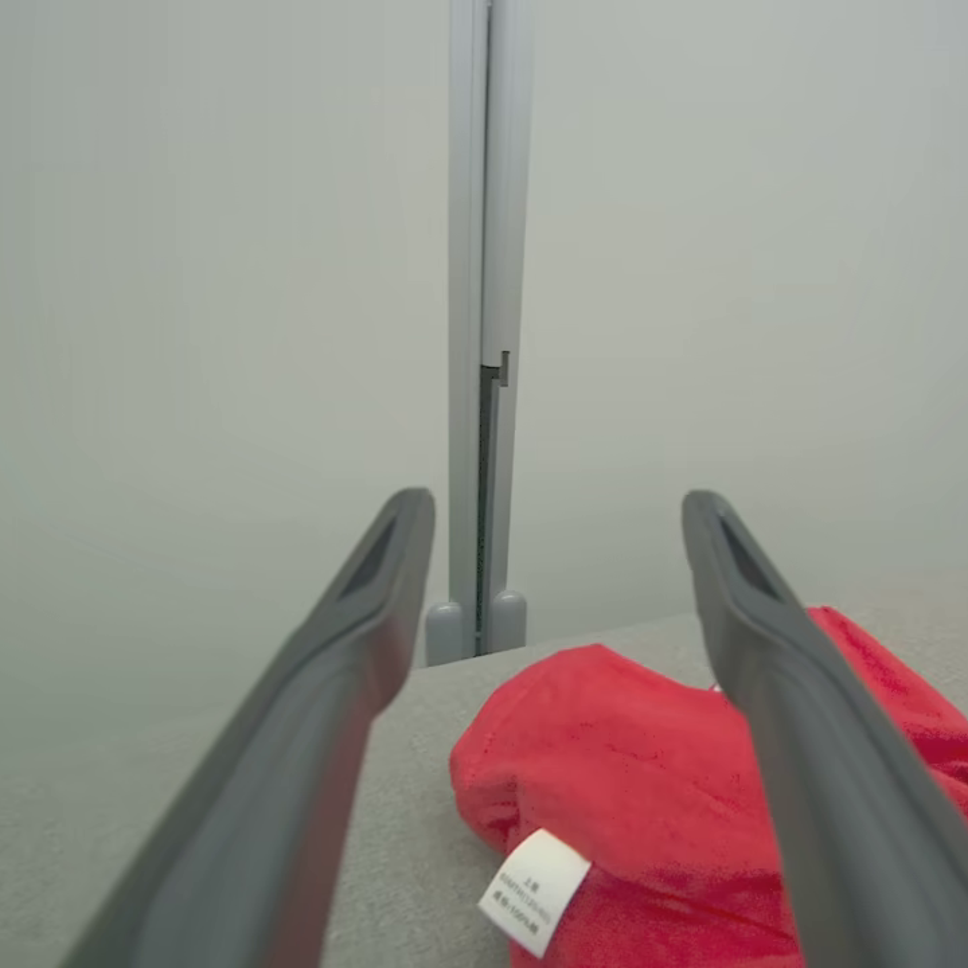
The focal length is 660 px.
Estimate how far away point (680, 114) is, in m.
0.608
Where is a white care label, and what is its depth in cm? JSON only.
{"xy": [541, 875], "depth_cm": 20.5}
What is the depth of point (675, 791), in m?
0.207
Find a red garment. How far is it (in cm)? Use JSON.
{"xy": [600, 757], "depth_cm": 22.8}
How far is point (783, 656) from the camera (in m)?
0.074
